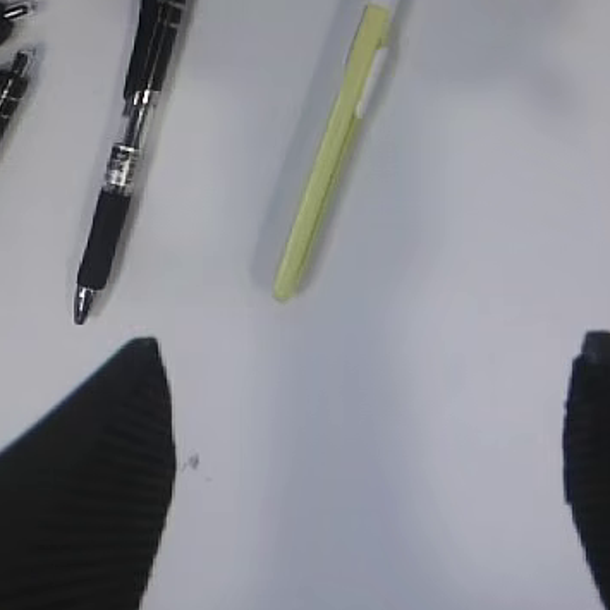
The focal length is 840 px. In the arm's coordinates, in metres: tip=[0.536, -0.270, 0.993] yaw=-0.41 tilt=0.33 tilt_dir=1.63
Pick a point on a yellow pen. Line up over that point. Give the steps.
Yellow pen: pixel (365, 61)
Where the gripper would land: (432, 176)
Offset right in the image ≈ -0.025 m
Offset up in the image ≈ 0.043 m
Image right, in the arm's axes = (cos(yaw), sin(yaw)) = (cos(-0.41), sin(-0.41)) = (0.917, -0.399)
Image up, in the arm's axes = (-sin(yaw), cos(yaw)) = (0.399, 0.917)
Move = offset right × image right + offset up × image up = -0.025 × (0.917, -0.399) + 0.043 × (0.399, 0.917) = (-0.006, 0.049) m
Goal = tip + move = (0.536, -0.270) + (-0.006, 0.049) = (0.530, -0.221) m
Length of the move = √((-0.006)² + 0.049²) = 0.049 m
Lined up to begin with (within 0.02 m)? 0.049 ≥ 0.02, so no
